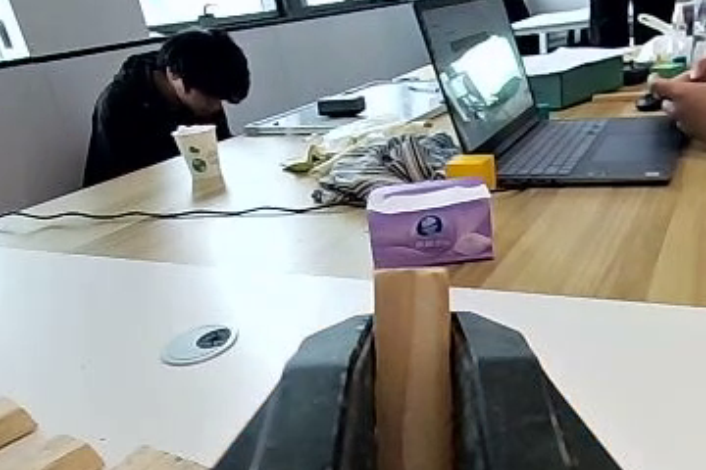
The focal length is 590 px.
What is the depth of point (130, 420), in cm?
40.5
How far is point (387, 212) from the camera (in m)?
0.57
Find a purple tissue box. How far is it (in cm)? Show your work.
Location: (424, 224)
Opposite edges: (371, 230), (490, 217)
Size in pixels = √((490 − 371)² + (230 − 217)²) = 120 px
Actual size ≈ 11.5 cm
Depth = focal length × actual size / size in pixels = 590 × 11.5 / 120 = 56.5 cm
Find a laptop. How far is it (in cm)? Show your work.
Location: (620, 151)
Opposite edges: (422, 31), (626, 183)
Size in pixels = √((626 − 422)² + (183 − 31)²) = 254 px
Actual size ≈ 32.2 cm
Depth = focal length × actual size / size in pixels = 590 × 32.2 / 254 = 74.8 cm
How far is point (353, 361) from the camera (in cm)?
8.3
